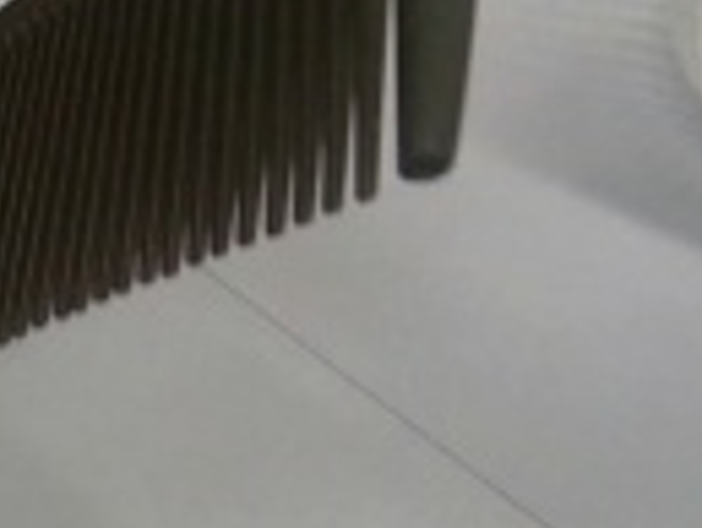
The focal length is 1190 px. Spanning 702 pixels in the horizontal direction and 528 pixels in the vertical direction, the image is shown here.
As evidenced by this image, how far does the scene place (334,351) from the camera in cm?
30.2

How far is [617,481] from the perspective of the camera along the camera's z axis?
0.267 meters

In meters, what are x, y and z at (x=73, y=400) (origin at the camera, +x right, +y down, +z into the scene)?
(-0.075, 0.037, 0.311)

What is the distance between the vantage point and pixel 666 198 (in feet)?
1.003

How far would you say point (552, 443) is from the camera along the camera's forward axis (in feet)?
0.902

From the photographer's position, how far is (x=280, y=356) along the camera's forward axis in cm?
30.5

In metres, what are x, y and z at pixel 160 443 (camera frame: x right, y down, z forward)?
(-0.049, 0.046, 0.297)

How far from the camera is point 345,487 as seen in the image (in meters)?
0.279

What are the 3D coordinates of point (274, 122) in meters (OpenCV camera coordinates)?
(-0.007, -0.012, 0.102)

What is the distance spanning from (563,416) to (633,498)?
0.024 m

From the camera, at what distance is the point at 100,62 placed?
0.114 m

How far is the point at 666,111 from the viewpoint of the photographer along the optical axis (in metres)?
0.321

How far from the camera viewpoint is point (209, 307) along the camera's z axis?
0.318 m
